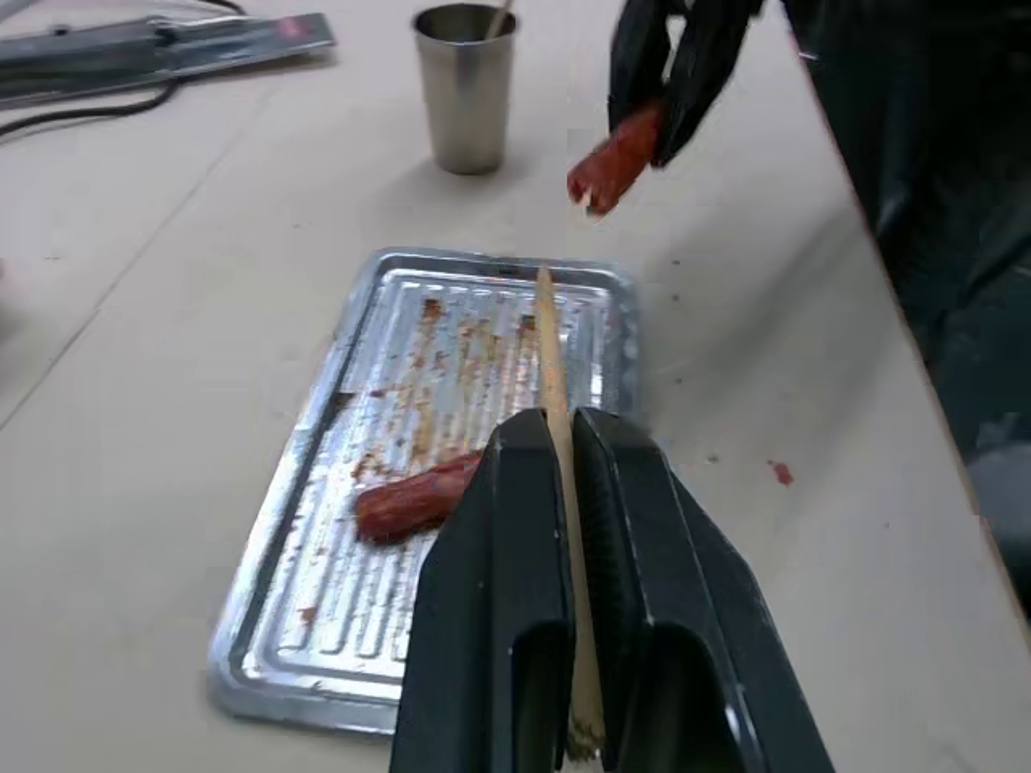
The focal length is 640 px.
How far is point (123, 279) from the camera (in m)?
0.34
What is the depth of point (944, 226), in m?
0.89
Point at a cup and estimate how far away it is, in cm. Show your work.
Position in the image: (464, 82)
Endpoints: (423, 91), (510, 86)
Apparent size = √((510 - 423)² + (91 - 86)²) = 87 px
True size ≈ 5.3 cm
Depth = focal length · true size / apparent size = 640 · 5.3 / 87 = 39.0 cm
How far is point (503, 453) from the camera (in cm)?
7.7
